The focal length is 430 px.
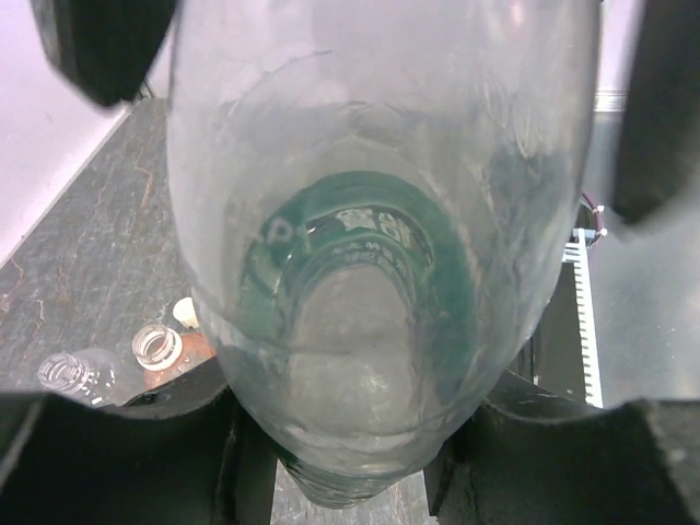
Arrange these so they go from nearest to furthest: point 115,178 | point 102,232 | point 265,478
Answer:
1. point 265,478
2. point 102,232
3. point 115,178

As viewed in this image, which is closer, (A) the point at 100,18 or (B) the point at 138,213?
(A) the point at 100,18

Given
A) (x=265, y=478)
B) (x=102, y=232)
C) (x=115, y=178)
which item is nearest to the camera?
(x=265, y=478)

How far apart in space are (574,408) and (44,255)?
778mm

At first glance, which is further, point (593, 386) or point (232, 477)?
point (593, 386)

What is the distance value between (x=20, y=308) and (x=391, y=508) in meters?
0.57

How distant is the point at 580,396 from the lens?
0.45 metres

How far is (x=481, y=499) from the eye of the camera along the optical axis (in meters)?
0.07

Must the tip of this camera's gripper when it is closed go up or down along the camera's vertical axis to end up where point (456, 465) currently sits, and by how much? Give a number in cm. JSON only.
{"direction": "down", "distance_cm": 2.2}

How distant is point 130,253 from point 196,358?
0.40 meters

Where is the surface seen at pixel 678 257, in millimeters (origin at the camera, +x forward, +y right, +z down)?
(531, 404, -8)

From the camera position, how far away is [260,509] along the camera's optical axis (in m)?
0.10

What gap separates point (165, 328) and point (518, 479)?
0.29 metres

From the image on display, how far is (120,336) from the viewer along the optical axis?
55.2cm

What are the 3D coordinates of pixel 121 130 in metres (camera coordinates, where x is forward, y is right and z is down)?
(0.824, -0.455, -0.259)

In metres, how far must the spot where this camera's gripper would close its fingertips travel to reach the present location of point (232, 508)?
0.08

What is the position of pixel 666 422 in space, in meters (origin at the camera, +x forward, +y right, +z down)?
(0.033, 0.024, 0.012)

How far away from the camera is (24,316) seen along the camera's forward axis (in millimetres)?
587

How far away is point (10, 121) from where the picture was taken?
2.189 ft

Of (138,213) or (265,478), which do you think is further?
(138,213)

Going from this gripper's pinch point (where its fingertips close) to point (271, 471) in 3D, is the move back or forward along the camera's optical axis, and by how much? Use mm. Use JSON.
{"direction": "back", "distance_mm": 37}

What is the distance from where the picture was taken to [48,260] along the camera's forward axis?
64.4 cm

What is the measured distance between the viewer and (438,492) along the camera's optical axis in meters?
0.10

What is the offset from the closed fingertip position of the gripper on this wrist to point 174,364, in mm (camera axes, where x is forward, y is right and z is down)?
(149, -126, 52)

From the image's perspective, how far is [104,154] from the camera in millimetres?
784

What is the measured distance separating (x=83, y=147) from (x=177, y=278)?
404mm

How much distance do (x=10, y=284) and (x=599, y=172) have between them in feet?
2.90
